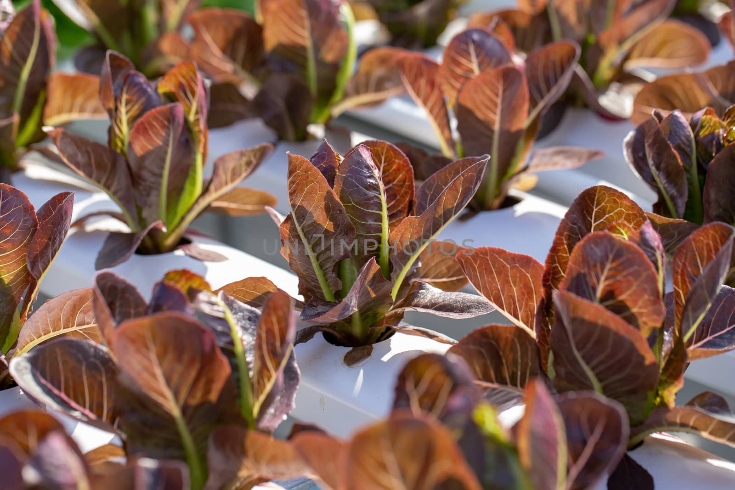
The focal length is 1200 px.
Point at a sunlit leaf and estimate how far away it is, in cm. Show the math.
Position in the image: (314, 231)
Endpoints: (306, 159), (322, 300)
Apparent size = sqrt((322 - 306)^2 + (300 - 159)^2) = 142 px
Actual size ≈ 11.3 cm
Depth = focal length * actual size / apparent size = 1200 * 11.3 / 142 = 95.5 cm
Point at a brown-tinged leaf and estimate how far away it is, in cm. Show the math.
Position in the image: (171, 387)
Endpoints: (159, 313), (193, 478)
Apparent size = sqrt((193 - 159)^2 + (478 - 313)^2) = 168 px
Actual size ≈ 11.2 cm
Depth = focal length * actual size / apparent size = 1200 * 11.2 / 168 = 80.0 cm
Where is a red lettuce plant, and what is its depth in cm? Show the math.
Position in the image: (159, 159)
Endpoints: (110, 51), (203, 256)
Apparent size = sqrt((203 - 110)^2 + (256 - 51)^2) = 225 px
Actual size ≈ 20.8 cm
Depth = focal length * actual size / apparent size = 1200 * 20.8 / 225 = 110.9 cm
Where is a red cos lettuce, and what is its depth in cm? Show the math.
Position in the image: (374, 240)
Endpoints: (359, 144), (389, 334)
Apparent size = sqrt((389 - 359)^2 + (334 - 144)^2) = 192 px
Actual size ≈ 15.5 cm
Depth = focal length * actual size / apparent size = 1200 * 15.5 / 192 = 96.9 cm
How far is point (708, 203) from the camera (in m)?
1.033
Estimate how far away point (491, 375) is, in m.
0.896
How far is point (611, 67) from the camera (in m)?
1.428
